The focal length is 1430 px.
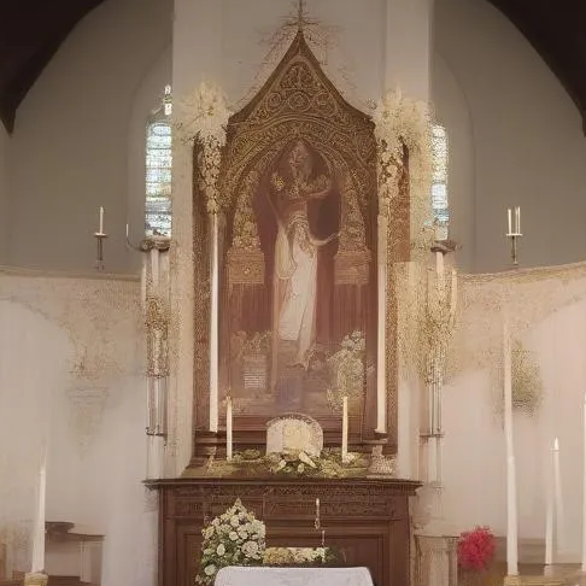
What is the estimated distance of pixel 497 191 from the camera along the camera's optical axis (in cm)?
1699

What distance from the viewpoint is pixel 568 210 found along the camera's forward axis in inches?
670

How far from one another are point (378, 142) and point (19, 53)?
563 cm

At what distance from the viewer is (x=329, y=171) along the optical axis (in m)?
12.6

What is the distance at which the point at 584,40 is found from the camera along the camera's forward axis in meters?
16.1

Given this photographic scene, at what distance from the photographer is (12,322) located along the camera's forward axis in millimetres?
12128

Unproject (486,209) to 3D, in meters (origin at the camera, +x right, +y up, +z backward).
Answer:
(2.26, 0.97, -16.91)

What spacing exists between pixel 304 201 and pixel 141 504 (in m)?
2.97

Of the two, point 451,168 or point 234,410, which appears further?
point 451,168

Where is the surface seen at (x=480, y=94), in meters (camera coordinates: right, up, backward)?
(2.23, 2.35, -17.29)

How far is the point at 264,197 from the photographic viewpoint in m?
12.5

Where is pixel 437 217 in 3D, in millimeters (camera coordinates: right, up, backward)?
(1675, 869, -16777)

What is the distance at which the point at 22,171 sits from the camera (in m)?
17.2

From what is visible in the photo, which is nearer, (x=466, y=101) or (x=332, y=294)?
(x=332, y=294)

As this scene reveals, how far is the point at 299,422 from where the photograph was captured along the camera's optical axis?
11.4 metres

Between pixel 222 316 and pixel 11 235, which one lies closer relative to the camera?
pixel 222 316

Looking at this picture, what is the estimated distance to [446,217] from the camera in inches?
664

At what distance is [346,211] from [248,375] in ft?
5.49

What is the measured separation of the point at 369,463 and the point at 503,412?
143 centimetres

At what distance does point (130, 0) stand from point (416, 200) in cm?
635

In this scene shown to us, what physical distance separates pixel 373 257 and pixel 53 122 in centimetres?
628
